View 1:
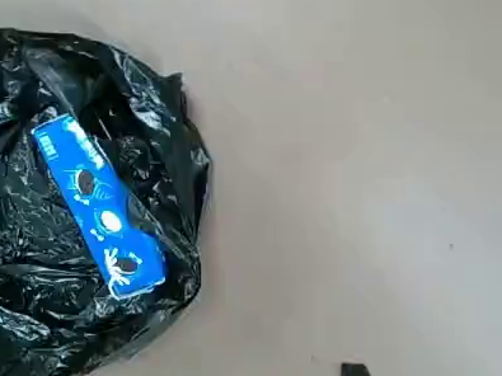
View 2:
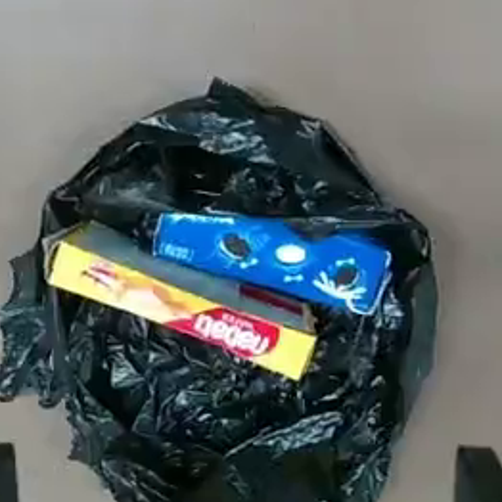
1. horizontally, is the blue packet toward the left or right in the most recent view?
right
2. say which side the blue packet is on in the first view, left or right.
left
